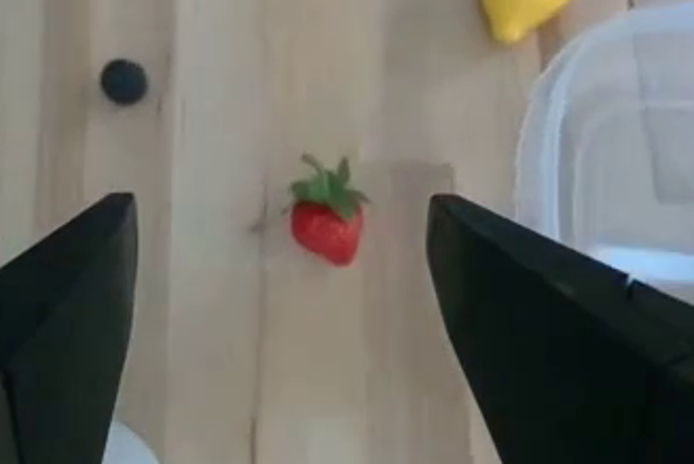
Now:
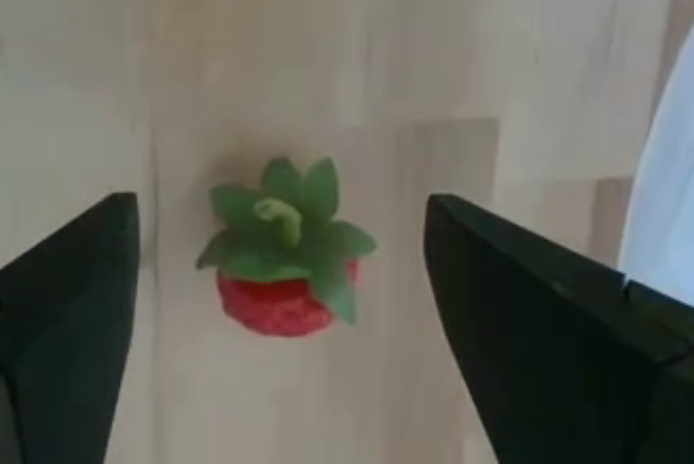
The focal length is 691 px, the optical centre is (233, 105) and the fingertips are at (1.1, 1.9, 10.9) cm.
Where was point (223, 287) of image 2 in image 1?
[293, 225]
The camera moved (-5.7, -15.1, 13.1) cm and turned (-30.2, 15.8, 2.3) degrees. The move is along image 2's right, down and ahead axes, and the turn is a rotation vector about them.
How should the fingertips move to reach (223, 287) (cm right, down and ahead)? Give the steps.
Match in image 1: (293, 225)
Lens distortion: small
Corrected for the turn = (293, 225) rotated by (30.2, -15.8, -2.3) degrees = (91, -153)
Disparity in y = -153 - 287 = -440 px
Pixels from centre = -153 - 105 = -258 px
Depth = (focal length * move down - pixels from centre * move ahead) / disparity = (691 * (-15.1) - (-258) * 13.1) / (-440) = (-10434.1 - (-3379.8)) / (-440) = -7054.3 / (-440) = 16.0 cm
Right of the camera = (x - centre x) * depth / focal length = (223 - 233) * 16.0 / 691 = -0.2 cm
Down from the camera = (y - centre y) * depth / focal length = (287 - 105) * 16.0 / 691 = 4.2 cm
Offset = (right, down, depth) - fingertips = (-0.2, 4.2, 16.0) - (1.1, 1.9, 10.9) = (-1.3, 2.3, 5.1) cm
Would the fingertips close on that exact spot? no
